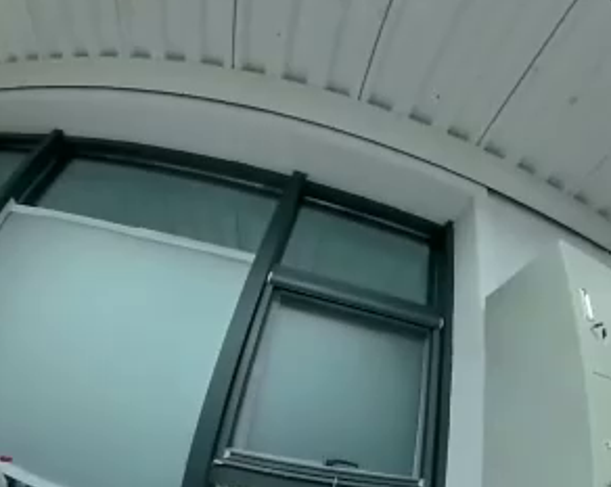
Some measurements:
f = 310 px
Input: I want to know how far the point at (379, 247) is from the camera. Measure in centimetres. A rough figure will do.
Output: 184 centimetres from the camera.
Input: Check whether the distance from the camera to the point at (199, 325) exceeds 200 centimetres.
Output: nope
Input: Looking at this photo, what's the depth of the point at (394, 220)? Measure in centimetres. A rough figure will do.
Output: It's roughly 189 centimetres from the lens.
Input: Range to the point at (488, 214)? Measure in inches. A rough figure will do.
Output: Around 61 inches.
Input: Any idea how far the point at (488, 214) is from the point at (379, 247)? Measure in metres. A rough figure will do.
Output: approx 0.64 metres
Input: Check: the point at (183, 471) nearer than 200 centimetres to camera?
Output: yep
